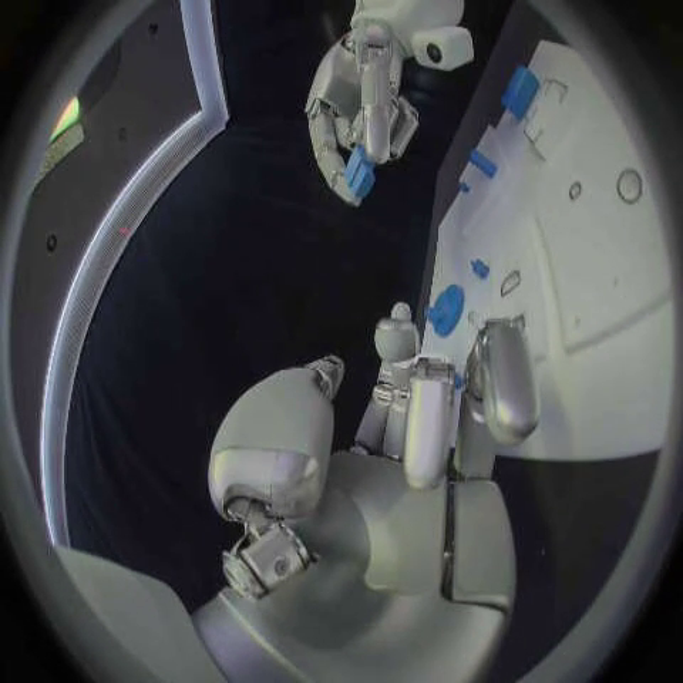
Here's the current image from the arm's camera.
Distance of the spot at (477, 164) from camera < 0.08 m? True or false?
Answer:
False.
